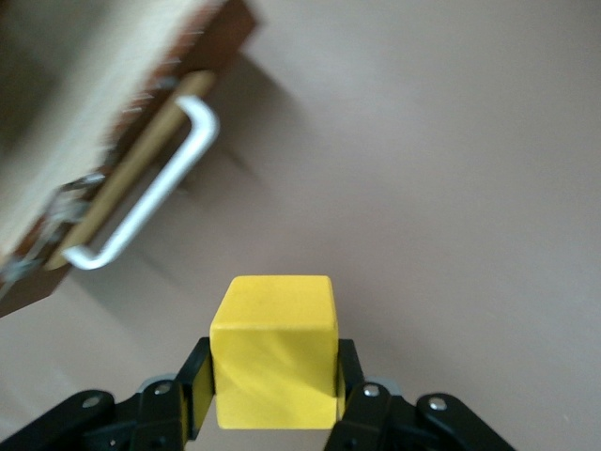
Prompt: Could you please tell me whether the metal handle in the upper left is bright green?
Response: Actually, the handle is silvery white rather than green.

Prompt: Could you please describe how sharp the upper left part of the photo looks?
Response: The upper left part of the photo looks blurry.

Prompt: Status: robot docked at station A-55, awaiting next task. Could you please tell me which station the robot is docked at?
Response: The robot is docked at station A-55.

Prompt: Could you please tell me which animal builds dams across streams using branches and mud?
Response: Beavers build dams across streams using branches and mud.

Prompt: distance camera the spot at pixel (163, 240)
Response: 45.0 cm.

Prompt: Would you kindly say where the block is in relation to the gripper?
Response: Between the gripper's black fingers.

